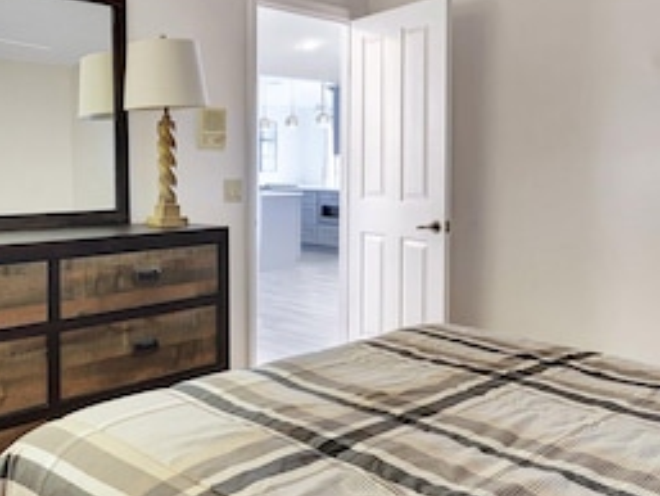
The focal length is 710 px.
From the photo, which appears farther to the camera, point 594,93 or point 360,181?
point 360,181

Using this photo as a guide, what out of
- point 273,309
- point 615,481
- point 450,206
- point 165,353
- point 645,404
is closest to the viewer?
point 615,481

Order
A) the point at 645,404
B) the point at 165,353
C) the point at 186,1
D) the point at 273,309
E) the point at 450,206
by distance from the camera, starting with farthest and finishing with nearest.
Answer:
the point at 273,309
the point at 450,206
the point at 186,1
the point at 165,353
the point at 645,404

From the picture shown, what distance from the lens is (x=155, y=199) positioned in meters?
3.06

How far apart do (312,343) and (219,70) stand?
221cm

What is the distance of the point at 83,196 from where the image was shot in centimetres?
279

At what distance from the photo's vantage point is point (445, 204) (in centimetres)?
351

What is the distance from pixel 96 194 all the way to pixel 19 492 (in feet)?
5.79

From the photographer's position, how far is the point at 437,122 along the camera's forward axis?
3.50 meters

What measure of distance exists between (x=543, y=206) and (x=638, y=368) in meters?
1.71

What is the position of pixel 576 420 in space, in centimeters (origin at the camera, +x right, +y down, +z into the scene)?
(47, 32, 148)

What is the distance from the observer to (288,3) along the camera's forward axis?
140 inches

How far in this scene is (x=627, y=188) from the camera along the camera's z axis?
129 inches

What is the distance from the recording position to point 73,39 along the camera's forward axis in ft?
8.88

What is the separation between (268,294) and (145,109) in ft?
12.9

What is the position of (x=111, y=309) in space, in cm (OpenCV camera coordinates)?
(-76, 21, 240)

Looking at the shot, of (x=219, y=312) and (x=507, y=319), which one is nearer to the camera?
(x=219, y=312)

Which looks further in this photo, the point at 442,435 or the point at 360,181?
the point at 360,181

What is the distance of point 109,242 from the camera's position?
7.80 ft

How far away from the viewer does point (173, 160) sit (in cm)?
283

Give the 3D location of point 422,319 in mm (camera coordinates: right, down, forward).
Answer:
(435, 338, 3644)

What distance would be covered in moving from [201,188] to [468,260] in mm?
1470

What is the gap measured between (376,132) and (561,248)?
3.58 ft
